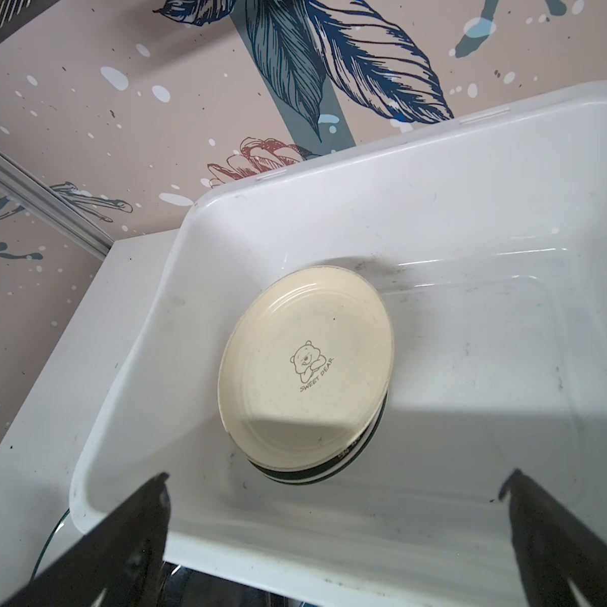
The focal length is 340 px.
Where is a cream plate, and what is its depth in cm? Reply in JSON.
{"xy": [306, 365], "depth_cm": 35.4}
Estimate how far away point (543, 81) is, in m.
0.373
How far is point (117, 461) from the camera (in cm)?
27.5
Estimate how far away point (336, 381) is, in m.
0.332
